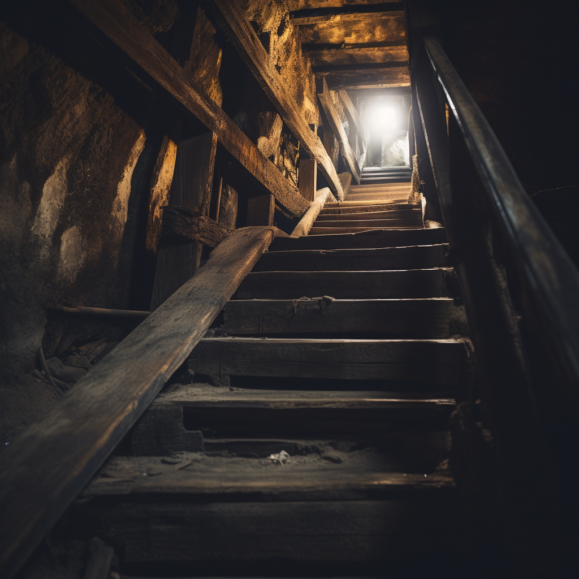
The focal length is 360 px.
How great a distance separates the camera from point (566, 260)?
594 mm

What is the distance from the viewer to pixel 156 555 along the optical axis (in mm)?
972

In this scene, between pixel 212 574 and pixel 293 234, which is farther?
pixel 293 234

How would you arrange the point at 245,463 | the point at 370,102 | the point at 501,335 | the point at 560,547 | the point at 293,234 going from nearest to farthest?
the point at 560,547
the point at 501,335
the point at 245,463
the point at 293,234
the point at 370,102

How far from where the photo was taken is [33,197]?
1975mm

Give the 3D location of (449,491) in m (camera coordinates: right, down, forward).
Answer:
(0.44, 0.55, 0.98)

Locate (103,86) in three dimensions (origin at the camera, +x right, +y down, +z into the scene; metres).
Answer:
(-1.24, -1.36, 2.40)

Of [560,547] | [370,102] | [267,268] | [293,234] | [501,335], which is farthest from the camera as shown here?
[370,102]

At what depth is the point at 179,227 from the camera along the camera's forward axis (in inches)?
104

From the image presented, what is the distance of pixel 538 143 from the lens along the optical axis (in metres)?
1.82

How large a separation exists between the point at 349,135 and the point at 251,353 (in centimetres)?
979

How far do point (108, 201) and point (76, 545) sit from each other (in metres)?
2.16

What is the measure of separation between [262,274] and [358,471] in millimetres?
1306

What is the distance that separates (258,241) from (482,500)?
2.03 m

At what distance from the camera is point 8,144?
1.83 metres

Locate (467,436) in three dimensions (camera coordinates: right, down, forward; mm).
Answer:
(524, 432, 1057)

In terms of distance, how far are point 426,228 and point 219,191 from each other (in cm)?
194

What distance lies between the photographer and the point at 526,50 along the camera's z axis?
1916 millimetres

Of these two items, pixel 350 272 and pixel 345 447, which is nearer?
pixel 345 447

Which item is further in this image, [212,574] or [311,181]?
[311,181]

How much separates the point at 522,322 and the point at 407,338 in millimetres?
592

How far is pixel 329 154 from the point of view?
23.9ft

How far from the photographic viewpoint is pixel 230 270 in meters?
2.11
